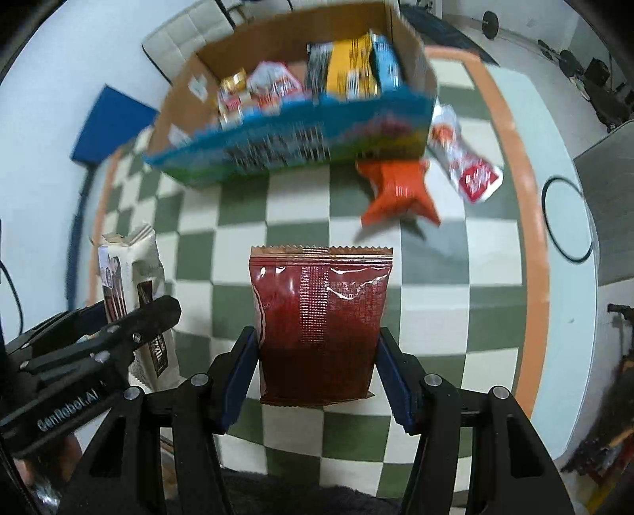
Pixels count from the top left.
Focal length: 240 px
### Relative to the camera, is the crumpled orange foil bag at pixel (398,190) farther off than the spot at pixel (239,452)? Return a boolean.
False

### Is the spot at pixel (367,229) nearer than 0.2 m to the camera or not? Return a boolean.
False

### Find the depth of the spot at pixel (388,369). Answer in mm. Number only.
91

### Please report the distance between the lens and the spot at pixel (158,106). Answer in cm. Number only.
71.7

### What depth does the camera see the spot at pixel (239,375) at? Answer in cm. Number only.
8.3

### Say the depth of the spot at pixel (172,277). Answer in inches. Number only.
12.9

